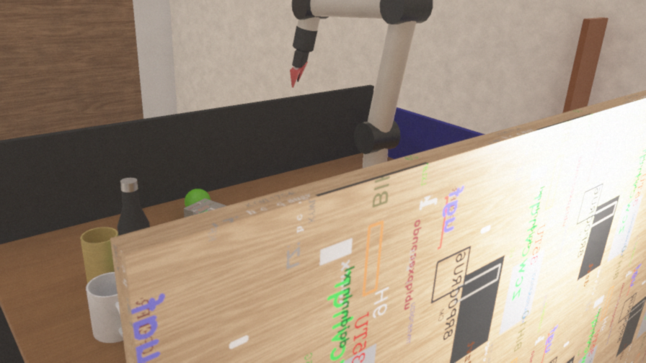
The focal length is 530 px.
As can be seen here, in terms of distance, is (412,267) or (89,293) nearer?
(412,267)

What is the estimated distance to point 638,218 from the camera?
2.484 ft

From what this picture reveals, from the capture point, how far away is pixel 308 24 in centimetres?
161.5

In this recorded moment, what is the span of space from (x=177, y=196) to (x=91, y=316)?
621 millimetres

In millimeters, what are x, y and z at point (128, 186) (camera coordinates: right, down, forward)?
(-362, 10, 992)

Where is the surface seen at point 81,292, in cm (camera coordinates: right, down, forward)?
(-48.0, 22.0, 106.1)

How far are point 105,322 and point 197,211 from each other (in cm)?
39.7

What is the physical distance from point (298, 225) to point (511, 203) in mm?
255

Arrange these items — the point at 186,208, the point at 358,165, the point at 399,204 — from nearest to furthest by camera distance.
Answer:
1. the point at 399,204
2. the point at 186,208
3. the point at 358,165

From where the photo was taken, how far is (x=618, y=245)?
73.8 cm

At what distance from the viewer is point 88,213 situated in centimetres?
136.1

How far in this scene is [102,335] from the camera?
0.92m

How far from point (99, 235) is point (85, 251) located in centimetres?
5.8

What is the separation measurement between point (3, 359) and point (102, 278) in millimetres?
633

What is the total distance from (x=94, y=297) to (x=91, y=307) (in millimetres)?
28

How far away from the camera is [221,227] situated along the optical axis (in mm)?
292

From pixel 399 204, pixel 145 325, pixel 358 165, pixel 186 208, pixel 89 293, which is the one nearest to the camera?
pixel 145 325

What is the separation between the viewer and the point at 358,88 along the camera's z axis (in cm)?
182.6

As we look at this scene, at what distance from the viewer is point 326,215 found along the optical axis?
1.121 feet

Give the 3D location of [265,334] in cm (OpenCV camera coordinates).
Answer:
(-3.7, 9.8, 34.2)

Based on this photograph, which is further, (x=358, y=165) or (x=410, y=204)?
(x=358, y=165)

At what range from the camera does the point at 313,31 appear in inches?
64.34
